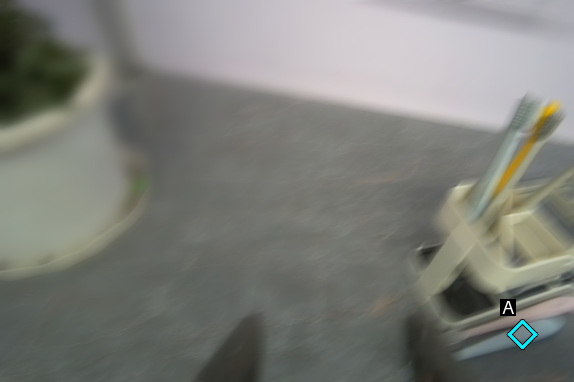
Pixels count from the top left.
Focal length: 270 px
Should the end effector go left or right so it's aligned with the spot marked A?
right
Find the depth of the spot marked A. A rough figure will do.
27cm
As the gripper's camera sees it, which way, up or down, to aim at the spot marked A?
down
